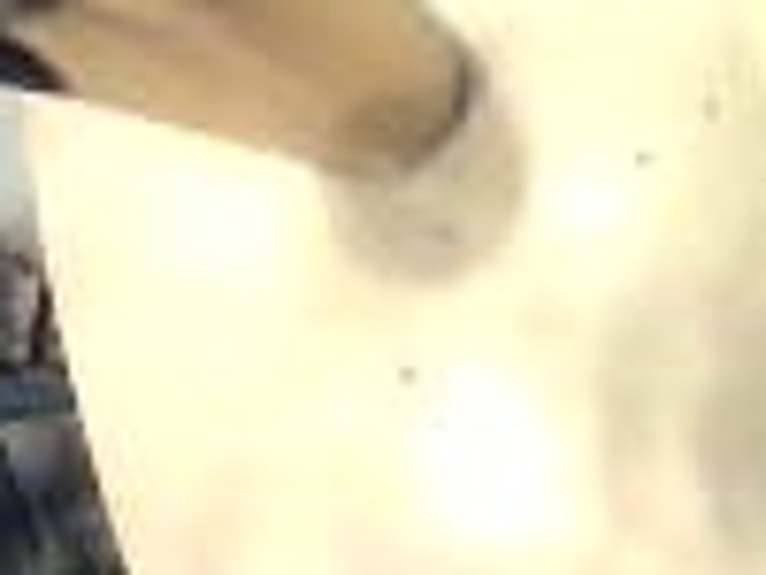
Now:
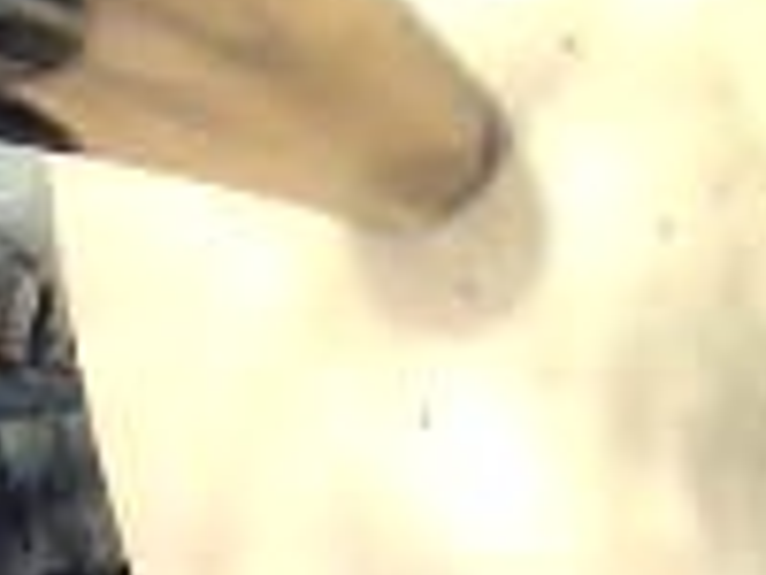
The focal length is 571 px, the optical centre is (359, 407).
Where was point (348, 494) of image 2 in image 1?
[338, 463]
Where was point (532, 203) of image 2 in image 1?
[512, 149]
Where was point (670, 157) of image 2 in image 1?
[652, 93]
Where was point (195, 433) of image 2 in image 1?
[182, 410]
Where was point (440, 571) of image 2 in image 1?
[436, 539]
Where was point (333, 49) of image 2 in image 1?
out of view
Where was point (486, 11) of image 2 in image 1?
out of view
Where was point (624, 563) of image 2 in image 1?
[627, 521]
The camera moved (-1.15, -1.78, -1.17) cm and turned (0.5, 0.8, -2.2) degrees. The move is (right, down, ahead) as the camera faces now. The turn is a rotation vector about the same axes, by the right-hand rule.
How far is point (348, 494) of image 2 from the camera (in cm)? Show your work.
In image 1: (338, 463)
Lens distortion: small
Corrected for the turn = (338, 463) rotated by (-0.5, -0.8, 2.2) degrees = (328, 467)
Shift in y = 467 - 494 = -27 px
Pixels from centre = 467 - 407 = 60 px
Depth = (focal length * move down - pixels from centre * move ahead) / shift = (571 * (-1.78) - 60 * (-1.17)) / (-27) = (-1016.38 - (-70.2)) / (-27) = -946.18 / (-27) = 35.0 cm
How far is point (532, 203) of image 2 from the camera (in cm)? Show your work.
In image 1: (512, 149)
Lens distortion: too large to triangulate
Estimated depth ~ 27.7 cm
